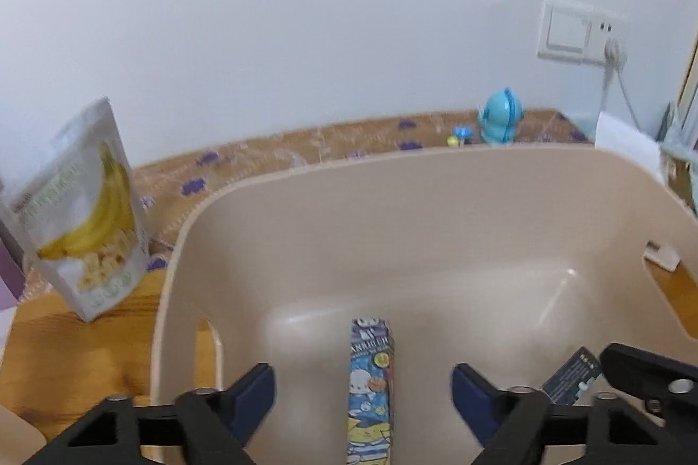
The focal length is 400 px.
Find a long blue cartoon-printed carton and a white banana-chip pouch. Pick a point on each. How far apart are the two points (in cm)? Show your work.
Long blue cartoon-printed carton: pixel (369, 399), depth ≈ 22.1 cm
White banana-chip pouch: pixel (82, 215), depth ≈ 24.3 cm
Gap in the image plane ≈ 24.7 cm
Depth gap = 24.3 - 22.1 = 2.2 cm
Distance = sqrt(gap in the image plane^2 + depth gap^2) = sqrt(24.7^2 + 2.2^2) = 24.8 cm
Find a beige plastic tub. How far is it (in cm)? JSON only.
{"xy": [418, 184], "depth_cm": 23.1}
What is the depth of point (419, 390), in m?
0.249
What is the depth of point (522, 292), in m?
0.292
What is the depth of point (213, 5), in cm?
32.8
